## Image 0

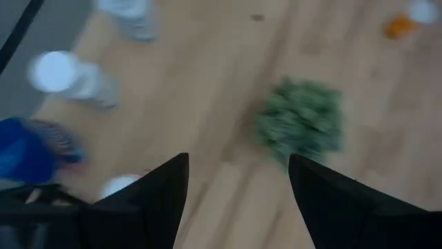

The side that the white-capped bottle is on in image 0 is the left.
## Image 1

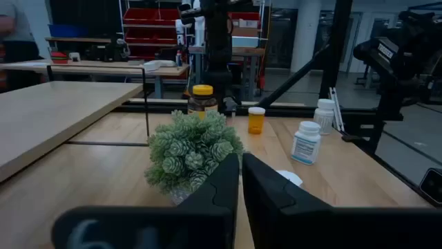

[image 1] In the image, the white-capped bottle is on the right.
